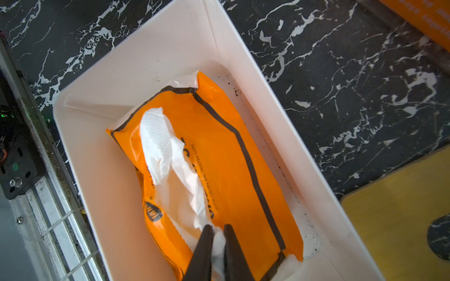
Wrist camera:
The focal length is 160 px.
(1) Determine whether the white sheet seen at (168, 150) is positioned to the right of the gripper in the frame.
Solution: No
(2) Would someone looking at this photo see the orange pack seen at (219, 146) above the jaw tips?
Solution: Yes
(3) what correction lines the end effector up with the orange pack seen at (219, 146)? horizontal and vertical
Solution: Left: 0 millimetres, then up: 37 millimetres
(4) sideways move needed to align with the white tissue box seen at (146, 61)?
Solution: Left: 62 millimetres
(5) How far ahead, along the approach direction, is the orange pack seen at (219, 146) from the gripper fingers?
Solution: 34 millimetres
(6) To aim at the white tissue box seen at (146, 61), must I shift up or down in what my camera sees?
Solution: Up
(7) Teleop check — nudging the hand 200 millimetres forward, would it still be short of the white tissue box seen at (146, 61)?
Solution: No
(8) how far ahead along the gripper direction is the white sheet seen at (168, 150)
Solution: 15 millimetres
